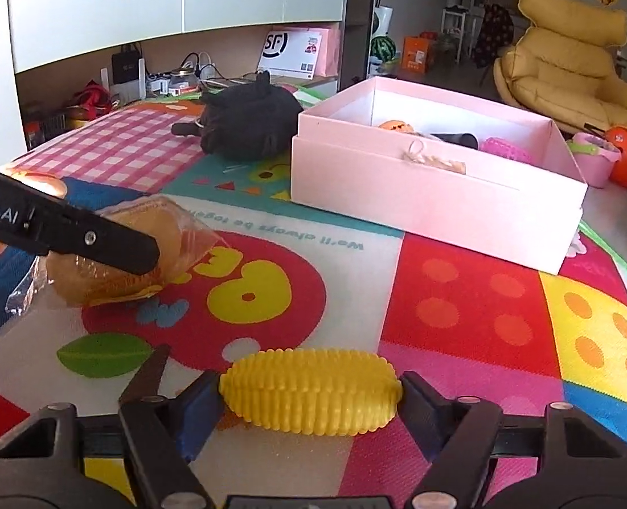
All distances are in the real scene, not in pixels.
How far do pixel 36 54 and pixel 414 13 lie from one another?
4.13m

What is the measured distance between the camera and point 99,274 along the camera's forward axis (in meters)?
0.17

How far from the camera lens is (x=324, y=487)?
0.448 ft

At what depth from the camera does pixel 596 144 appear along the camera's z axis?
2.443 feet

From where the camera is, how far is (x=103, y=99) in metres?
1.11

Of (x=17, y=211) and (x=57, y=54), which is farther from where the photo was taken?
(x=57, y=54)

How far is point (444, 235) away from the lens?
277 mm

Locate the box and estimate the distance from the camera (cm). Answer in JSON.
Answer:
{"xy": [434, 191], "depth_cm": 26.4}

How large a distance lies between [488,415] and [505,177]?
196 mm

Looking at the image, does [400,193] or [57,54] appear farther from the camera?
[57,54]

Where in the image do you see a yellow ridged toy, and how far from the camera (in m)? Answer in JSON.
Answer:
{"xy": [309, 391], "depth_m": 0.114}

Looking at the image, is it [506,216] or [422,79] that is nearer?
[506,216]

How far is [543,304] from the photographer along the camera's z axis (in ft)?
0.76

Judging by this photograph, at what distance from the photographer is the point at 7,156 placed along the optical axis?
2.611ft

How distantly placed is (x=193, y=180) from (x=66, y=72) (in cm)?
115.8

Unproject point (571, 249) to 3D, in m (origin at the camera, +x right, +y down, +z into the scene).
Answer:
(0.202, -0.006, 0.289)

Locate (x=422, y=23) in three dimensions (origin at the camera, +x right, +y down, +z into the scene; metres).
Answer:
(1.231, -2.640, 4.211)

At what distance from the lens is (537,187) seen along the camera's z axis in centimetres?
23.5

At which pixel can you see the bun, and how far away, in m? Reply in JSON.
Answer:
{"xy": [176, 239], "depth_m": 0.189}

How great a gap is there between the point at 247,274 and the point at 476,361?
0.13 meters
